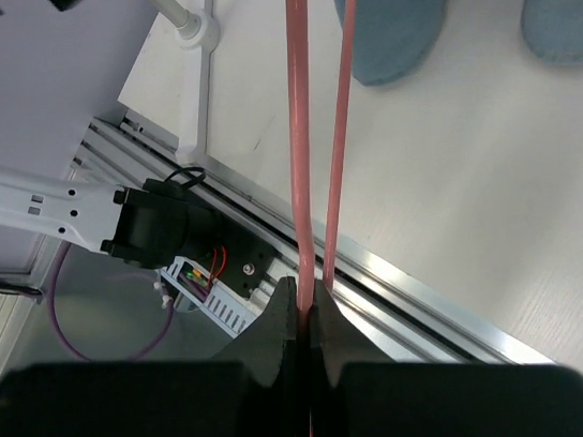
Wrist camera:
Along the camera's viewing axis, pixel [508, 237] is 37.5 centimeters out.
From the viewpoint of this photo, pixel [493, 19] is 41.2 centimeters away.
The z-distance from the camera to pixel [285, 197] is 49.5 centimeters.
The camera sees pixel [215, 6] at a depth of 60.0 centimeters.
